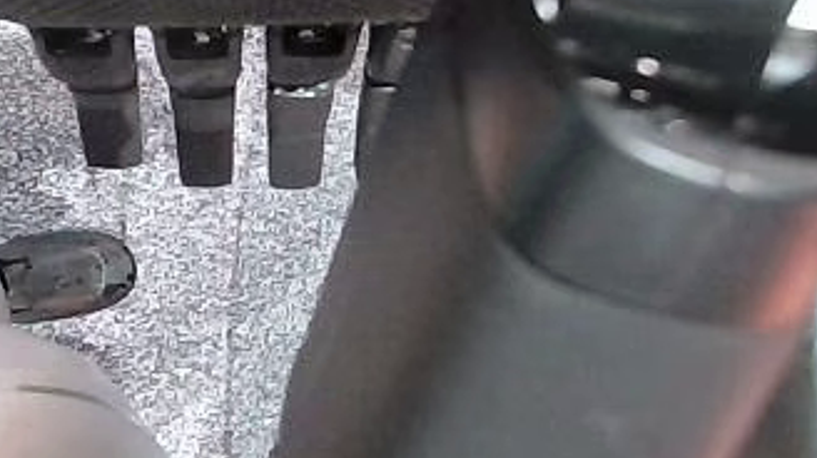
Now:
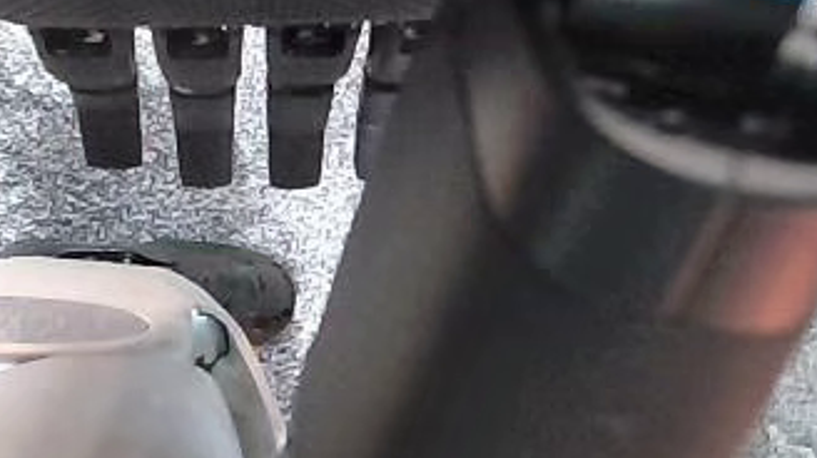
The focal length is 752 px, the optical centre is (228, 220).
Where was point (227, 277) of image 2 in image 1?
[73, 261]
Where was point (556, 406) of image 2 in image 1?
on the gripper
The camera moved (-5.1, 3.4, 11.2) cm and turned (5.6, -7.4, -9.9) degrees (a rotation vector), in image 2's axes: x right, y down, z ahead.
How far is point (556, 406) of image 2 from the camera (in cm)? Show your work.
Same point in image 1: it moves with the camera, so can't triangulate
Depth by eye ≈ 5.6 cm
